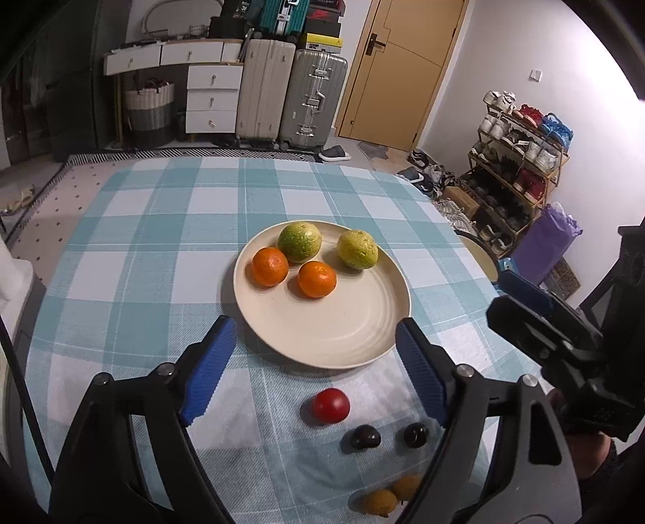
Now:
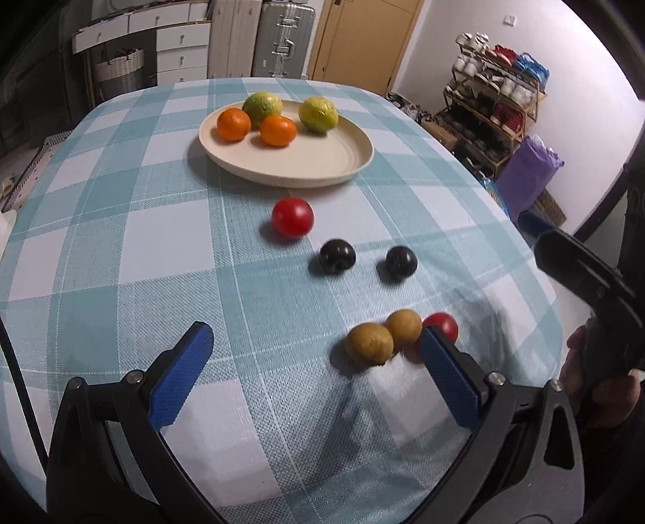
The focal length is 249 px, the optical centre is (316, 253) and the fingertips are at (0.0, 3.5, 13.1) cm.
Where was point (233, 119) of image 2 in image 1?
[269, 264]
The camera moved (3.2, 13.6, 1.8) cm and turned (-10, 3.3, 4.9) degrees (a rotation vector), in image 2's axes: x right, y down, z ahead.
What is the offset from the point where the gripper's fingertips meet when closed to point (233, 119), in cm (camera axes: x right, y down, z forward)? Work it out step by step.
In image 1: (269, 264)
Lens distortion: too large to triangulate
Estimated depth ~ 26.3 cm
Right of the camera ~ -10.3 cm
Down from the camera ~ -16.6 cm
Offset = (right, down, depth) - fingertips = (-10.3, -16.6, 26.3) - (0.0, 3.5, 13.1) = (-10.3, -20.1, 13.2) cm
If I closed now, would that point be between the fingertips? no
